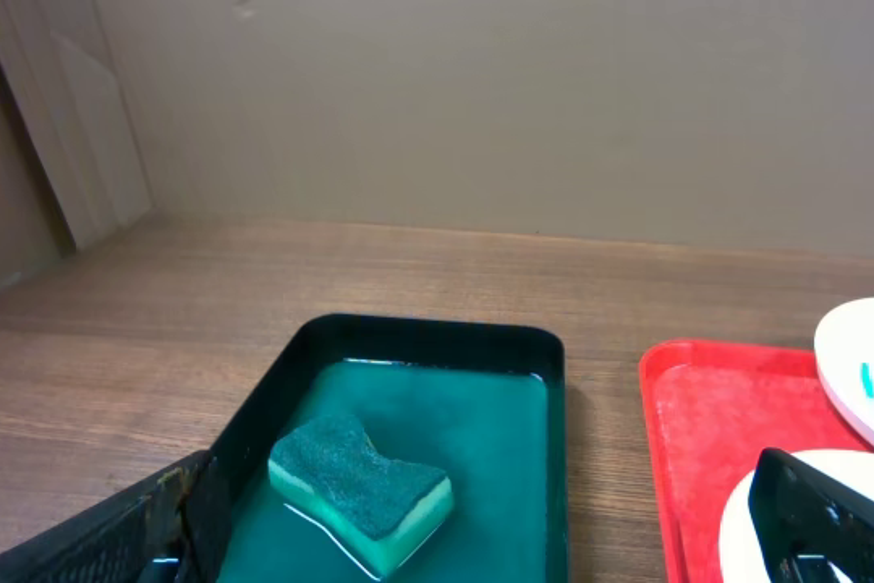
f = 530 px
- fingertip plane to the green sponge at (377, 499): 11.4 centimetres.
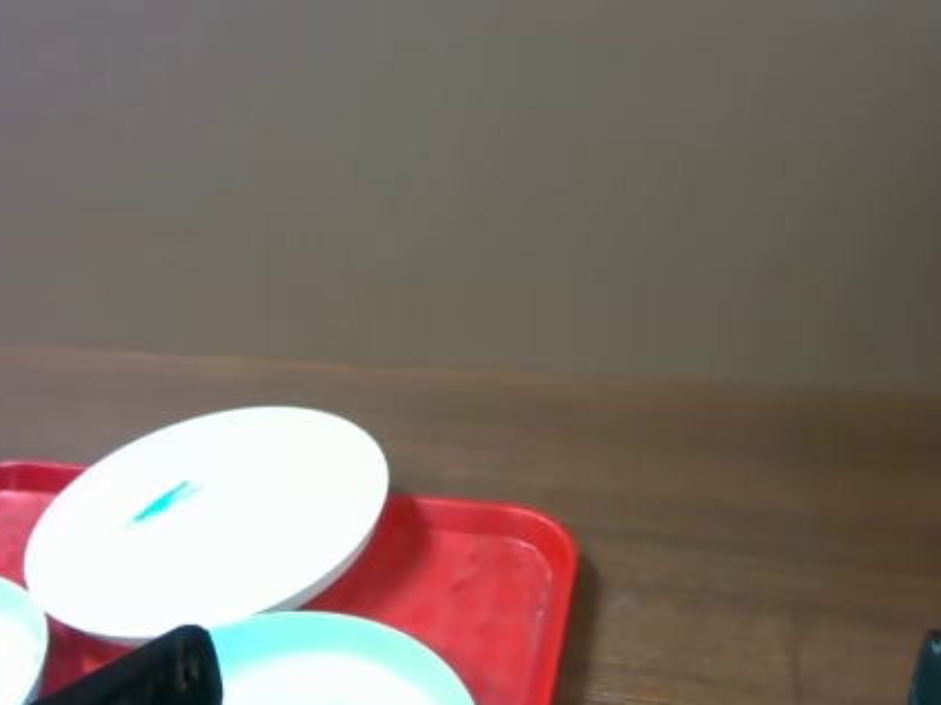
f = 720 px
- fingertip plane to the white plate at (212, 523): 27.4 centimetres.
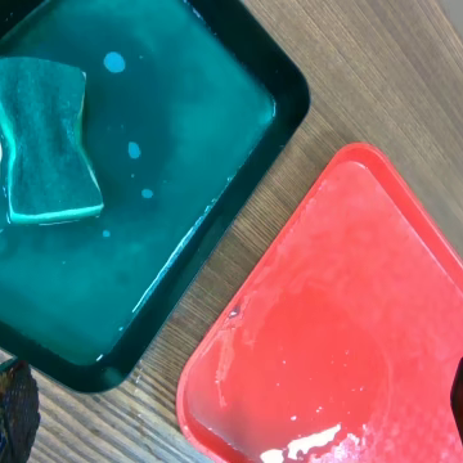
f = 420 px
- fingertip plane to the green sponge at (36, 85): 17.9 centimetres.
